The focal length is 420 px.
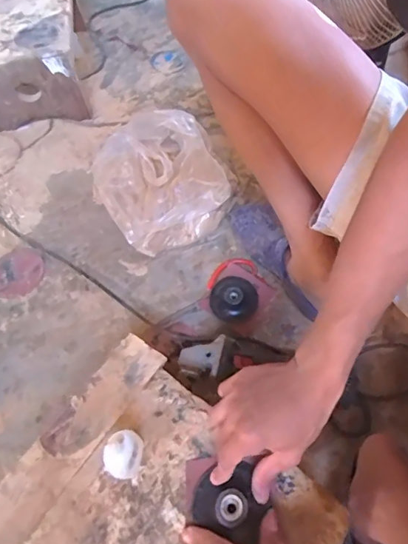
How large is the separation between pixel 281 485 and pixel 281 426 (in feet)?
0.34

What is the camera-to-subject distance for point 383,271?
0.39 m

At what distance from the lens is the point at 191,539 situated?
46.1cm

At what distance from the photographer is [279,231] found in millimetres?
739

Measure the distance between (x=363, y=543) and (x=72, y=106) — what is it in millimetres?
989

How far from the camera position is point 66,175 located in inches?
36.49

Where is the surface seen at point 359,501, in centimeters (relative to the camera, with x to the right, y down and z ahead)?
(18.9, 26.9, 53.3)

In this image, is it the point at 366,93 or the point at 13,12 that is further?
the point at 13,12

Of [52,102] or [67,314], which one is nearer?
[67,314]

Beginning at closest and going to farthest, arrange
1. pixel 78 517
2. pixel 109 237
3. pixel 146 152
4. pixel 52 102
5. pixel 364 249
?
1. pixel 364 249
2. pixel 78 517
3. pixel 146 152
4. pixel 109 237
5. pixel 52 102

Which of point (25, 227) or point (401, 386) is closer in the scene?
point (401, 386)

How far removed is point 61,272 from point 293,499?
22.33 inches

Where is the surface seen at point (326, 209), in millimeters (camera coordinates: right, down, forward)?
(149, -79, 498)

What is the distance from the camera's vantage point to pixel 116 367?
55.6cm

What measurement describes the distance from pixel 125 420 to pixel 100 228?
1.491ft

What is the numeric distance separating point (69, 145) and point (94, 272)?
0.34 m

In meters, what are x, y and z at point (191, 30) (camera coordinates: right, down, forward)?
(-0.013, -0.252, 0.414)

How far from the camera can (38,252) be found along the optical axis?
33.85 inches

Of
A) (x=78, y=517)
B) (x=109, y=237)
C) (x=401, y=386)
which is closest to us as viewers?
(x=78, y=517)

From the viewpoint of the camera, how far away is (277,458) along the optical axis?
1.485 feet

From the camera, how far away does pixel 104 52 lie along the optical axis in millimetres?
1139

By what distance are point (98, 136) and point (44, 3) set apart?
0.32 meters

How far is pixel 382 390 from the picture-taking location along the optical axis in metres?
0.68
